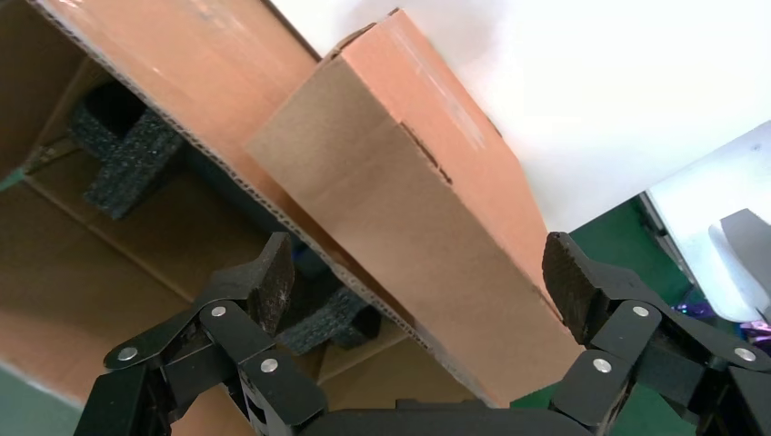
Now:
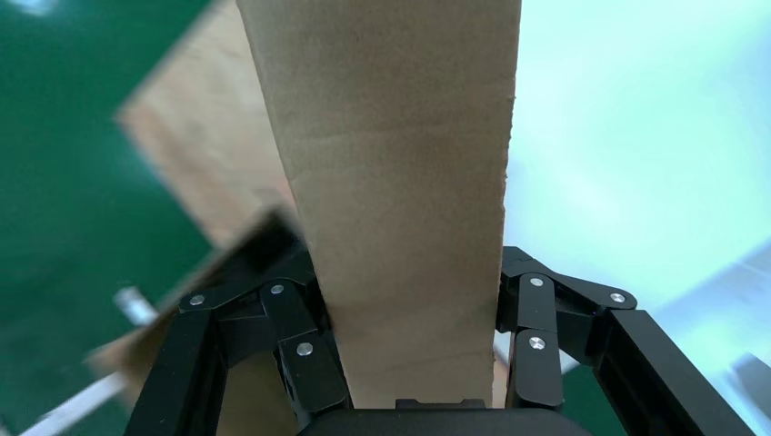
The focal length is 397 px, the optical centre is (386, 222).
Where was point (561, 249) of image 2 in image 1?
[556, 97]
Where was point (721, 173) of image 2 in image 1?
out of view
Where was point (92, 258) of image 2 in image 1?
out of view
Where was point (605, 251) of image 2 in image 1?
[619, 97]
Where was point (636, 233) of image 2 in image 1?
[668, 69]
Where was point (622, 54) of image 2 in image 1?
out of view
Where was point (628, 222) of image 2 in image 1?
[660, 52]
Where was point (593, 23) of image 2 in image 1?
out of view
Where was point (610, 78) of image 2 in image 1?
out of view
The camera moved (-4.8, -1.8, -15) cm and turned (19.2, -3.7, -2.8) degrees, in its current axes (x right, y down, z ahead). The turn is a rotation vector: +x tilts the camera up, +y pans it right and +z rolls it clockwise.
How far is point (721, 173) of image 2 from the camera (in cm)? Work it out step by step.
In image 1: out of view, so can't triangulate
Depth by eye: about 45.8 cm
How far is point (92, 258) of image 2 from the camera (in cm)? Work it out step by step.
In image 1: out of view, so can't triangulate
Depth by eye: about 59.8 cm
